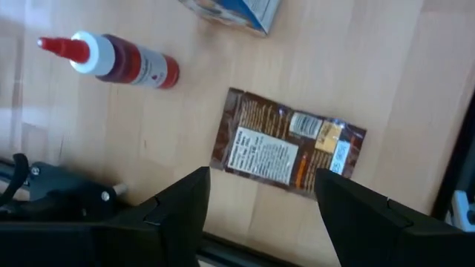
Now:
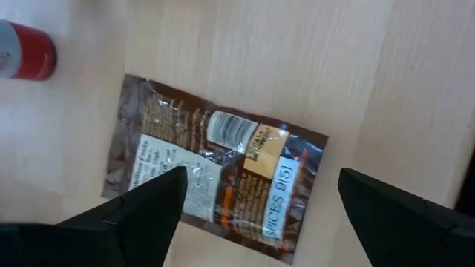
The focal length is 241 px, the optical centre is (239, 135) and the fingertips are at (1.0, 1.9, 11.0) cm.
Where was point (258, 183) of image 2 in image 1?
[324, 156]
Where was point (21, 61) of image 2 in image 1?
[166, 78]
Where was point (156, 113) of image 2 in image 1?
[251, 113]
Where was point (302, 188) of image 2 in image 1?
[351, 158]
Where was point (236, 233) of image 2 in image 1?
[305, 188]
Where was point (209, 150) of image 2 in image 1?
[290, 137]
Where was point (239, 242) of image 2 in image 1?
[305, 196]
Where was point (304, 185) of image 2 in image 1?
[353, 157]
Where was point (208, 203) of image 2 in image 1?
[287, 170]
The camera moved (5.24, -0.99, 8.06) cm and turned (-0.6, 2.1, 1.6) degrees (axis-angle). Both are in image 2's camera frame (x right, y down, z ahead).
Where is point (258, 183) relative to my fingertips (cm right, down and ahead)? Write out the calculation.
In image 1: (324, 156)
Lens distortion: small
With the camera's turn undone = (324, 156) rotated by (0.6, -2.1, -1.6) degrees = (315, 151)
Shift in x = 315 - 258 = 57 px
Pixels from centre = 315 - 239 = 76 px
Depth = (focal length · move right - pixels from centre · move ahead) / shift = (241 · 5.24 - 76 · 8.06) / 57 = (1262.84 - 612.56) / 57 = 650.28 / 57 = 11.4 cm
Right of the camera = (x - centre x) · depth / focal length = (258 - 239) · 11.4 / 241 = 0.9 cm
Down from the camera = (y - centre y) · depth / focal length = (183 - 135) · 11.4 / 241 = 2.3 cm
From the fingertips = (right, down, depth) - fingertips = (0.9, 2.3, 11.4) - (1.0, 1.9, 11.0) = (-0.1, 0.4, 0.4) cm
Between the fingers? yes
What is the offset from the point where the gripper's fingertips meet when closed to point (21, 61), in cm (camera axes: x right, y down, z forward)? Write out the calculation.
In image 1: (166, 78)
Lens distortion: small
With the camera's turn undone = (166, 78) rotated by (0.6, -2.1, -1.6) degrees = (154, 77)
Shift in x = 154 - 21 = 133 px
Pixels from centre = 154 - 239 = -85 px
Depth = (focal length · move right - pixels from centre · move ahead) / shift = (241 · 5.24 - (-85) · 8.06) / 133 = (1262.84 - (-685.1)) / 133 = 1947.94 / 133 = 14.6 cm
Right of the camera ≈ -13.4 cm
Down from the camera ≈ -4.5 cm
From the fingertips = (right, down, depth) - fingertips = (-13.4, -4.5, 14.6) - (1.0, 1.9, 11.0) = (-14.4, -6.4, 3.6) cm
Between the fingers? no
